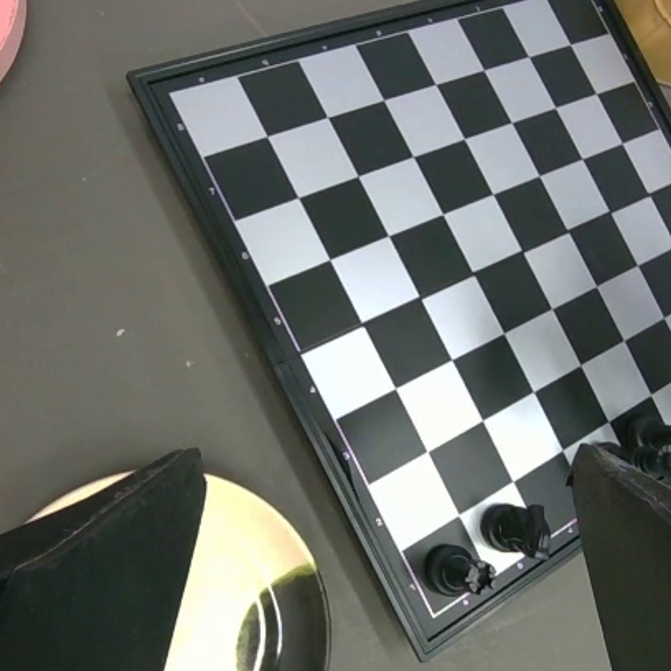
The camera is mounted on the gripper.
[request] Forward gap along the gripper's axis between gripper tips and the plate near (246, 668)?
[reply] 0.6 cm
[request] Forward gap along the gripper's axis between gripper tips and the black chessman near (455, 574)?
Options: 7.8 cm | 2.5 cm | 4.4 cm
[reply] 4.4 cm
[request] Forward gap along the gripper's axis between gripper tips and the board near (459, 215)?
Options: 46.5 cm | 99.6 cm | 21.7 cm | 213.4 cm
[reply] 21.7 cm
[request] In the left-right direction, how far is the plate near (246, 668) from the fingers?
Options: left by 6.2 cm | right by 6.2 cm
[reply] left by 6.2 cm
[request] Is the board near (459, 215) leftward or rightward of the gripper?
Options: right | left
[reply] right
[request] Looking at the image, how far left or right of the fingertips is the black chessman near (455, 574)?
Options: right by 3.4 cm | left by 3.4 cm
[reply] right by 3.4 cm
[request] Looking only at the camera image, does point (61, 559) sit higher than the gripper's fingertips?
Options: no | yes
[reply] no
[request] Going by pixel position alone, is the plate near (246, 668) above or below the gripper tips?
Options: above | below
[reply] below
